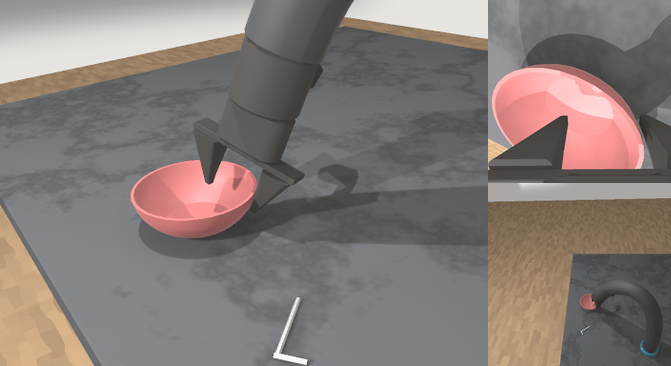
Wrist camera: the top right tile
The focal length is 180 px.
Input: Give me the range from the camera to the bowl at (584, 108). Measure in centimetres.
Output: About 16.8 centimetres
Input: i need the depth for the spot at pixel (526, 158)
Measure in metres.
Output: About 0.080 metres
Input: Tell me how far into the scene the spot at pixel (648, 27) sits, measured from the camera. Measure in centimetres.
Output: About 11.3 centimetres
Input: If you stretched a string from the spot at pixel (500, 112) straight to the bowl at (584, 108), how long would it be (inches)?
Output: About 2.9 inches
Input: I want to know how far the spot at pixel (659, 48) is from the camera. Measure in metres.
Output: About 0.118 metres
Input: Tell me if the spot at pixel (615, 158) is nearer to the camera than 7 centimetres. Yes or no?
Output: No
